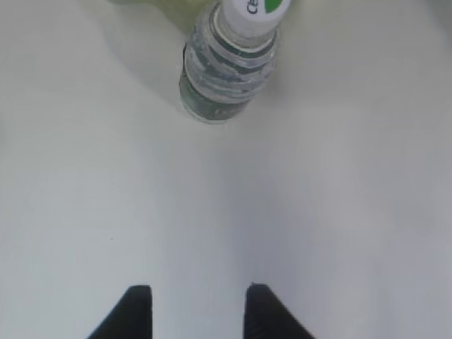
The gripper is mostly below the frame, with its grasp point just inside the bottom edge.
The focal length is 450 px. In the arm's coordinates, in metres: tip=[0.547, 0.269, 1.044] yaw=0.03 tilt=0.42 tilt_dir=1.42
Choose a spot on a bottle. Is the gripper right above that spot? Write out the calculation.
Bottle: pixel (229, 63)
Going straight down, the gripper lands at: (170, 254)
Gap right in the picture ≈ 0.030 m
Gap up in the picture ≈ 0.121 m
Picture right, in the arm's axes = (cos(yaw), sin(yaw)) = (cos(0.03), sin(0.03)) = (1.000, 0.030)
Picture up, in the arm's axes = (-sin(yaw), cos(yaw)) = (-0.030, 1.000)
Move = gap right * picture right + gap up * picture up = 0.030 * (1.000, 0.030) + 0.121 * (-0.030, 1.000) = (0.026, 0.122) m
Goal = tip + move = (0.547, 0.269) + (0.026, 0.122) = (0.573, 0.391) m
Distance to move = sqrt(0.026^2 + 0.122^2) = 0.125 m
Lined up (within 0.02 m)? 0.125 >= 0.02, so no
